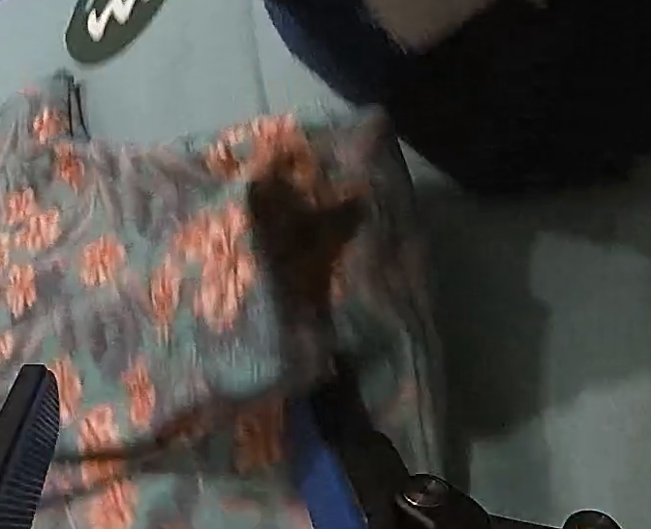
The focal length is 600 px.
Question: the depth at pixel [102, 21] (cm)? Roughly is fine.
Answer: Close to 24 centimetres.

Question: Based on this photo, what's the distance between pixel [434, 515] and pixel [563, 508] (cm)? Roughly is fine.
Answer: The distance is about 5 centimetres.

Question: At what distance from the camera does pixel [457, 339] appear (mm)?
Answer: 134 millimetres, roughly.

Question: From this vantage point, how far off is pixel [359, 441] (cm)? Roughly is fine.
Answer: Pixel [359, 441] sits about 10 centimetres away.

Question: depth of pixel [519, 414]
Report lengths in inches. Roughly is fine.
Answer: That's 5 inches.

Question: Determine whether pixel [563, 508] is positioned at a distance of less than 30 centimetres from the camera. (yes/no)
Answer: Yes

